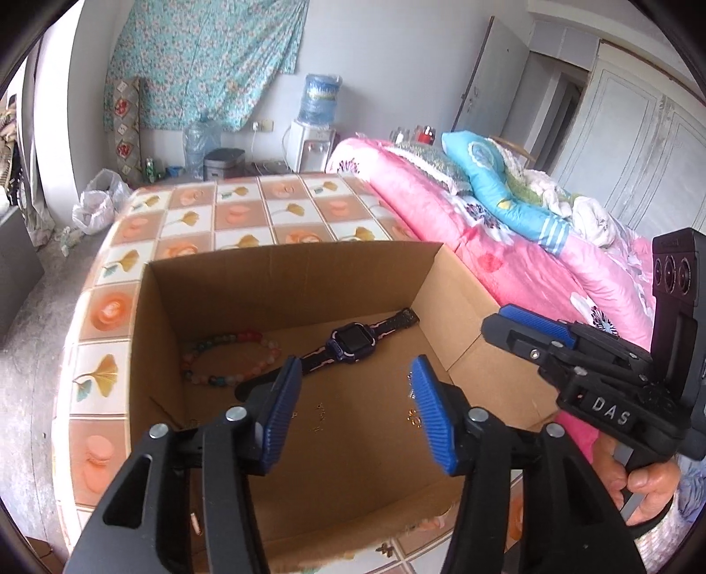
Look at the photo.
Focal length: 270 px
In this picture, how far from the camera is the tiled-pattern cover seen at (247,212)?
The camera is 17.2in from the tiled-pattern cover seen at (247,212).
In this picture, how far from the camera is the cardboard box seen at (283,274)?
The camera is 9.4in from the cardboard box seen at (283,274).
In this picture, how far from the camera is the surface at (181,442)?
The camera is 2.6in from the surface at (181,442).
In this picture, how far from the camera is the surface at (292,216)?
The camera is 18.0in from the surface at (292,216).
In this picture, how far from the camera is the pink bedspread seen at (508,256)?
The camera is 18.7in from the pink bedspread seen at (508,256).
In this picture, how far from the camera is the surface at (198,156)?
The camera is 52.8in from the surface at (198,156).
